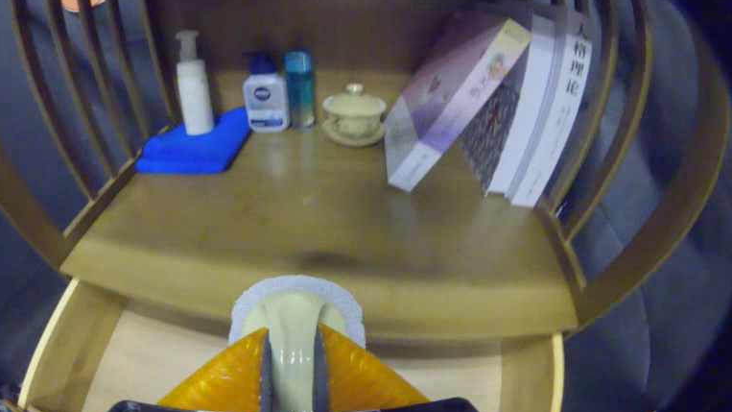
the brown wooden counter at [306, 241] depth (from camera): 27 centimeters.
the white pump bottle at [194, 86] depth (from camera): 35 centimeters.
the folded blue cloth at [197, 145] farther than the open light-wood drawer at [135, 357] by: 11 centimeters.
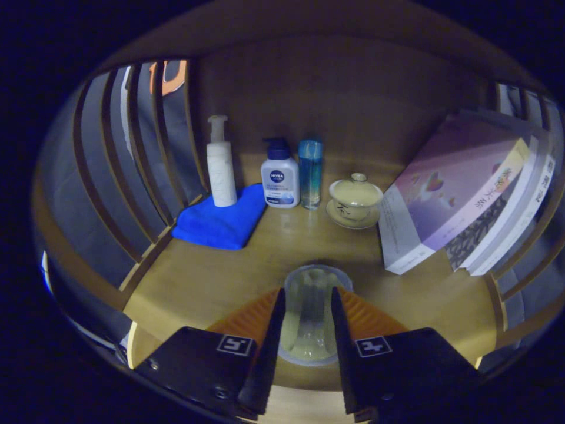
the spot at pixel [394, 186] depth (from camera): 27 centimeters.
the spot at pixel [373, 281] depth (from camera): 19 centimeters.
